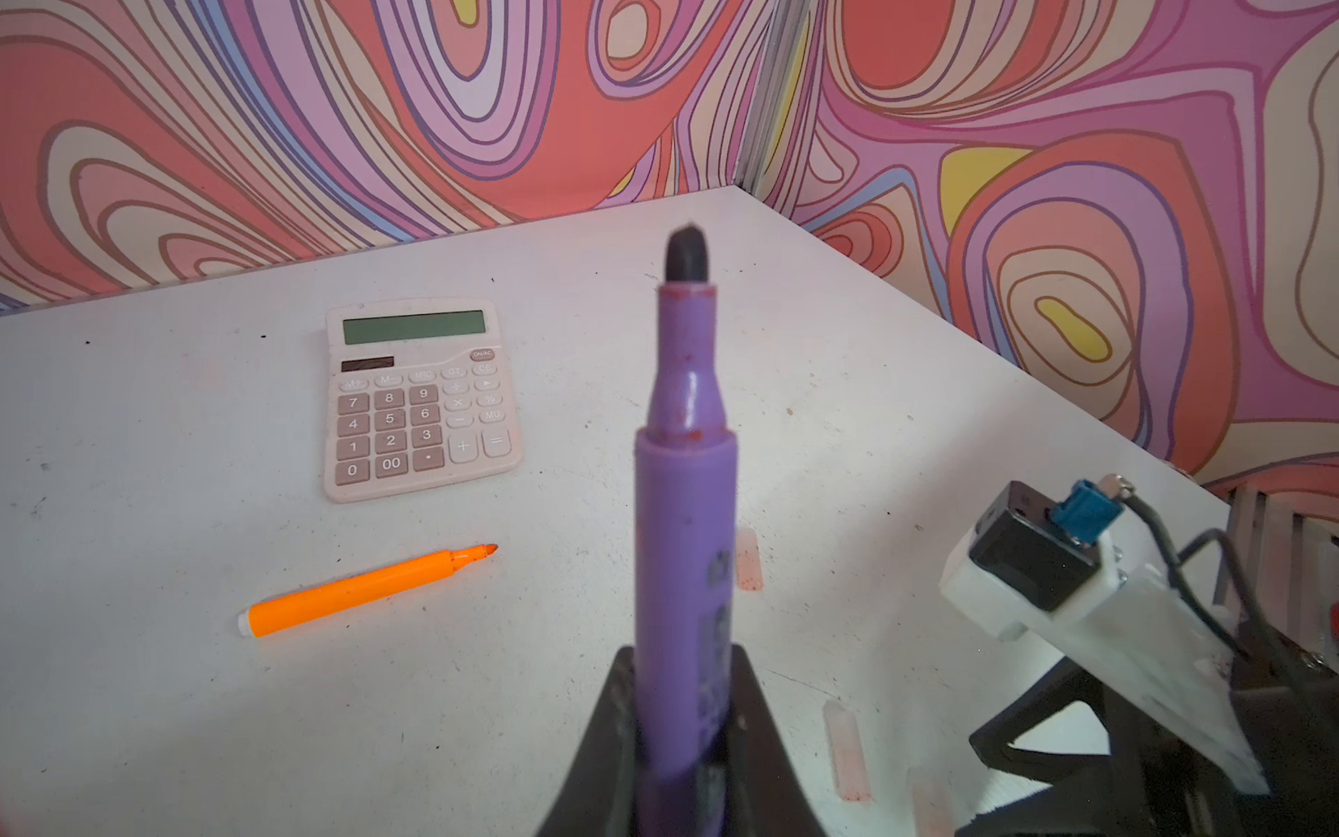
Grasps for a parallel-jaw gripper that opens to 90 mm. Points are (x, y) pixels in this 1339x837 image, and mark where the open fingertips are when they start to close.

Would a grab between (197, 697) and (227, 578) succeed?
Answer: No

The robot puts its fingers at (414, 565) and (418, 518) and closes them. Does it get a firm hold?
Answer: No

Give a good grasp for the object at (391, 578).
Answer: [[378, 561], [382, 618]]

